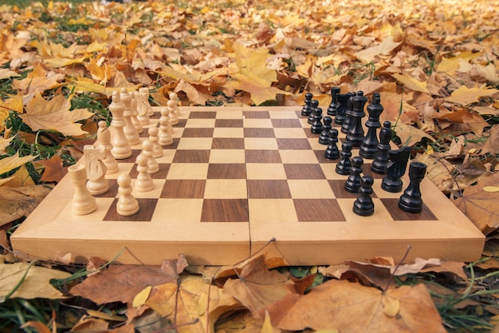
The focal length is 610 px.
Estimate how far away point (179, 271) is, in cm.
51.0
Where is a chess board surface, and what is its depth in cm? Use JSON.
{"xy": [247, 203], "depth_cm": 56.3}
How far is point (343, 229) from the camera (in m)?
0.527
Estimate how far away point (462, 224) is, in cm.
53.7
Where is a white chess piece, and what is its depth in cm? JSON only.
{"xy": [118, 128], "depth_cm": 65.7}
